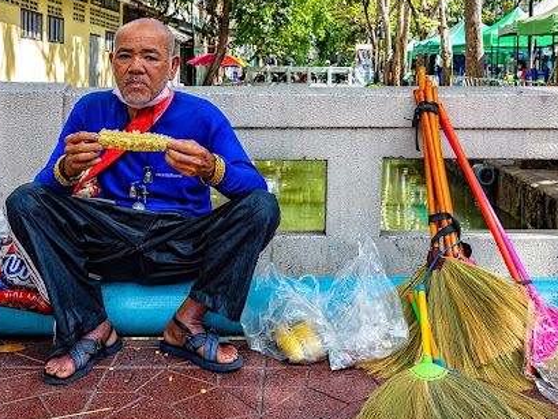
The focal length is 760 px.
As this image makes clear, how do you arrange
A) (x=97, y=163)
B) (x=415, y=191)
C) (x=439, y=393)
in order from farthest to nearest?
(x=415, y=191), (x=97, y=163), (x=439, y=393)

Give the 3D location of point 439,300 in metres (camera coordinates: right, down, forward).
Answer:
(0.61, 0.35, 2.90)

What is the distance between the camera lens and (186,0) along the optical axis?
14595 mm

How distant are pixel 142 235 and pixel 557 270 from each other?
2.09 meters

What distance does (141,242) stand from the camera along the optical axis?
3.02m

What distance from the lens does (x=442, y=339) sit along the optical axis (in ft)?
9.26

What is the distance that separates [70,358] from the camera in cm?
289

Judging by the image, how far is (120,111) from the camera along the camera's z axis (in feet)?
10.3

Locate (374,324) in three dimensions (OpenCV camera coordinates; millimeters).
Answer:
(374, 448, 2987)

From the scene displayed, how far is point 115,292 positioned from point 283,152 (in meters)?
1.04

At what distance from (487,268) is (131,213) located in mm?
1812

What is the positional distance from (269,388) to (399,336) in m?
0.55

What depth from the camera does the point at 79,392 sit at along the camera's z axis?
2722 millimetres

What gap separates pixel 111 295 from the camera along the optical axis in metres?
3.24

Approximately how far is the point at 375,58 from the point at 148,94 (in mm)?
27372

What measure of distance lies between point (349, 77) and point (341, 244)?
24.8 metres

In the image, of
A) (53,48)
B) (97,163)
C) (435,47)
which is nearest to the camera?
(97,163)

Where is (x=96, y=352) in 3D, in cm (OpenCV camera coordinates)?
(-70, 55, 298)

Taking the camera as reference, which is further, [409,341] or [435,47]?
[435,47]

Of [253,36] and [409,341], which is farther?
[253,36]

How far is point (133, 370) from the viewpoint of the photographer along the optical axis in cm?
295

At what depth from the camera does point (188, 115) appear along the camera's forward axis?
3069mm
